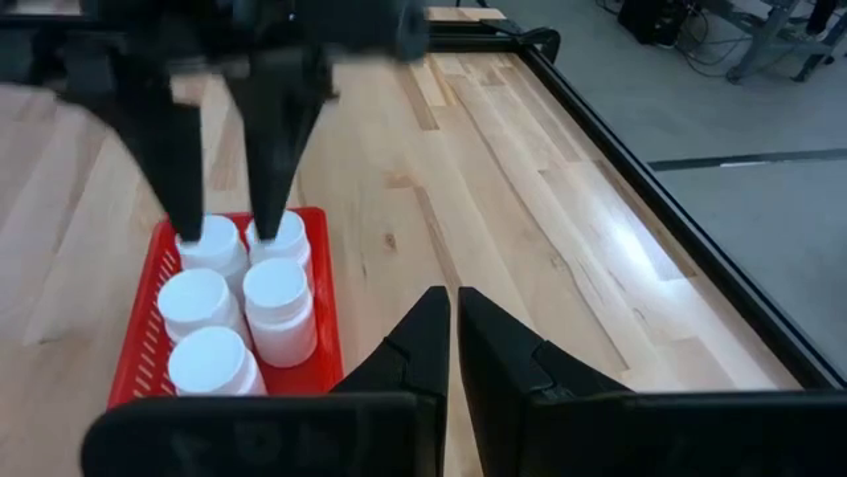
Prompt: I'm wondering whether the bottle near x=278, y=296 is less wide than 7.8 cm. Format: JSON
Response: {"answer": true}

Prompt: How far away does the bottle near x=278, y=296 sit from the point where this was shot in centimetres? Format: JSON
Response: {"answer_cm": 24.2}

